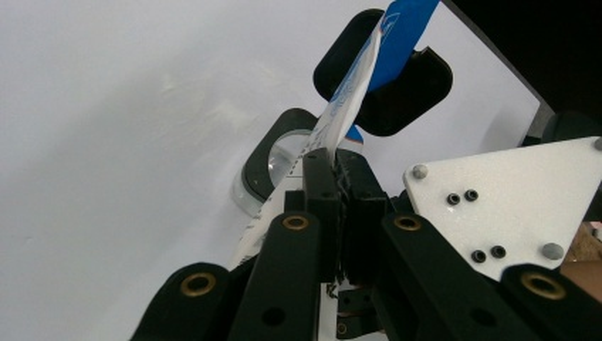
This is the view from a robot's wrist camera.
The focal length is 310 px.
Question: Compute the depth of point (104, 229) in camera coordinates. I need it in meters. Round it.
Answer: 0.24 meters.

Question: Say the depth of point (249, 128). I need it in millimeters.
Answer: 297 millimeters.

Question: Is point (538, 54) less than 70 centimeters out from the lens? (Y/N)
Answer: N.

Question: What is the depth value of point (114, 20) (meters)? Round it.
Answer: 0.28 meters.

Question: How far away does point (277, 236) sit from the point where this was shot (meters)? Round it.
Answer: 0.07 meters.

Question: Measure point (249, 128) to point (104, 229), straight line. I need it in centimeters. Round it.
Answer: 15 centimeters.

